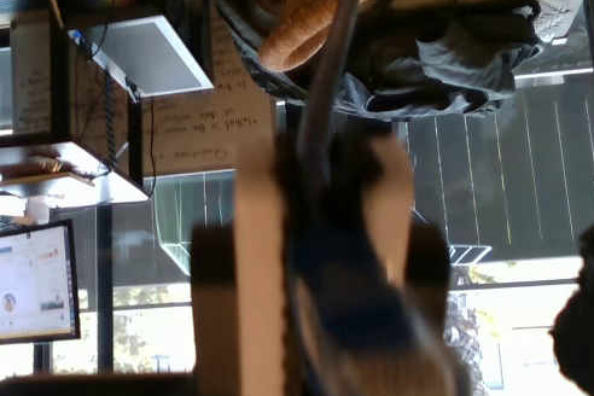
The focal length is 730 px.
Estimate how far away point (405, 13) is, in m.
1.840
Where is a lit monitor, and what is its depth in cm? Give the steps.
Position in the image: (7, 284)
Edge pixels: (2, 233), (11, 343)
Apparent size = sqrt((11 - 2)^2 + (343 - 233)^2) = 110 px
Real size: about 29.0 cm
Depth = focal length * real size / apparent size = 730 * 29.0 / 110 = 192.5 cm
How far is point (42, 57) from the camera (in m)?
2.597
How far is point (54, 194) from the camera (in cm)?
202.9
